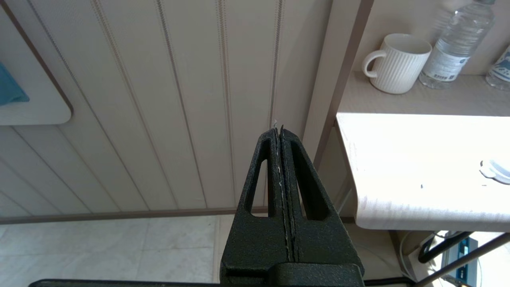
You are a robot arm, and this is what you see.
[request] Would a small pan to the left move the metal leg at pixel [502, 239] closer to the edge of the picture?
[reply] Yes.
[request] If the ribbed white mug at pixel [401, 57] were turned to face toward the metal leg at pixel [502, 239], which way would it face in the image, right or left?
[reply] Right.
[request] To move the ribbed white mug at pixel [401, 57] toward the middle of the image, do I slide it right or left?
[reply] Left.
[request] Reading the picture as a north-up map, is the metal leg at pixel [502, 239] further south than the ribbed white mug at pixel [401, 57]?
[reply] Yes.
